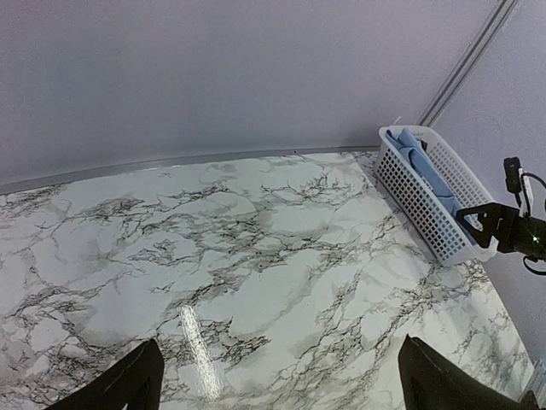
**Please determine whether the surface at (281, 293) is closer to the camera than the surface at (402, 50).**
Yes

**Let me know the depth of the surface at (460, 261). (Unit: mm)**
479 millimetres

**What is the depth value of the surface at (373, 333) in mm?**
397 millimetres

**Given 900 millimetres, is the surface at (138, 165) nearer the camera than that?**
Yes

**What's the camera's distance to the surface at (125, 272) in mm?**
343 millimetres

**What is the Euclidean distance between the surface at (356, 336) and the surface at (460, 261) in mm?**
271 millimetres

